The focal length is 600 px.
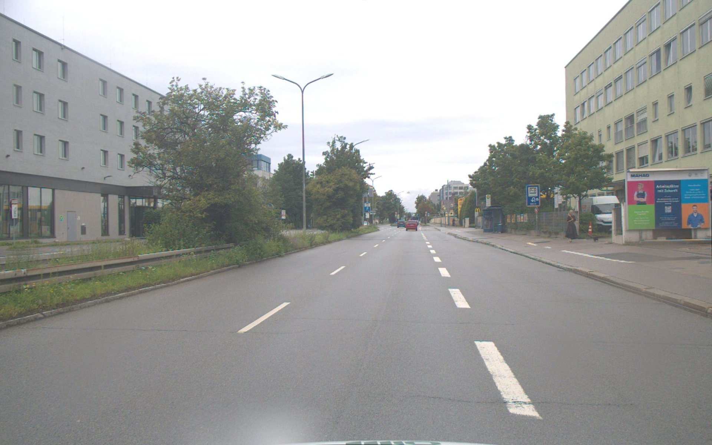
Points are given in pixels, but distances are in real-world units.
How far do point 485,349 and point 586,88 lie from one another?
211ft

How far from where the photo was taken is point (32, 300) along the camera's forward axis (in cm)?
890

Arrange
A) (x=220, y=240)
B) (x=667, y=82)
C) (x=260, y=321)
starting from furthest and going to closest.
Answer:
1. (x=667, y=82)
2. (x=220, y=240)
3. (x=260, y=321)

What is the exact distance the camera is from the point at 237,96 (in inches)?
821

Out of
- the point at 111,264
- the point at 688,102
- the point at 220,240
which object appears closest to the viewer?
the point at 111,264

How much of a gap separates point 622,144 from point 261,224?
4238 centimetres

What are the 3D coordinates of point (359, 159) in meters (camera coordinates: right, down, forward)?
(-0.22, -5.69, 59.80)

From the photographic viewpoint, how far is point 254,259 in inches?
826

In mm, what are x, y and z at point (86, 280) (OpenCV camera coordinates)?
(-5375, 1141, 11674)

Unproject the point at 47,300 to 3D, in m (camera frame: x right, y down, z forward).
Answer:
(-4.91, 1.21, 9.36)

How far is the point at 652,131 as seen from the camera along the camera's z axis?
156ft

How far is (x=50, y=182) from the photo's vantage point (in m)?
47.2

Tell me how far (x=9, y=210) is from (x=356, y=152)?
2777 centimetres

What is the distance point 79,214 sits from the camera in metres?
51.1

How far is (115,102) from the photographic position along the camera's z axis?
57819 millimetres

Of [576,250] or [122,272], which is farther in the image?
[576,250]

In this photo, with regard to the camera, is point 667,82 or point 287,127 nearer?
point 287,127

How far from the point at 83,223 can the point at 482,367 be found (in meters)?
52.1

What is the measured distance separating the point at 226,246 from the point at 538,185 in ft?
101

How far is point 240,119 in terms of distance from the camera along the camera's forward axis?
65.6 feet

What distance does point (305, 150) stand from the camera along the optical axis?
38.9m

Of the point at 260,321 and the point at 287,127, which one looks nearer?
the point at 260,321

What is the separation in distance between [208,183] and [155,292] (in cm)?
638
